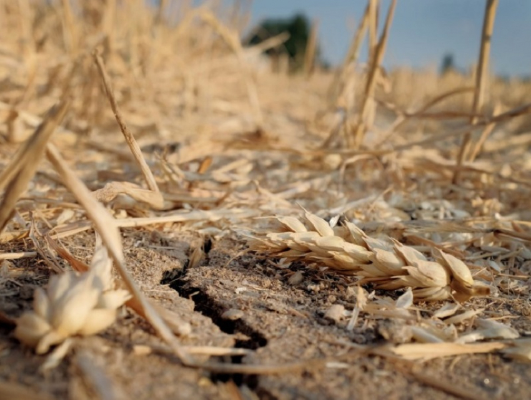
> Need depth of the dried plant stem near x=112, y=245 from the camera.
0.188 metres or so.
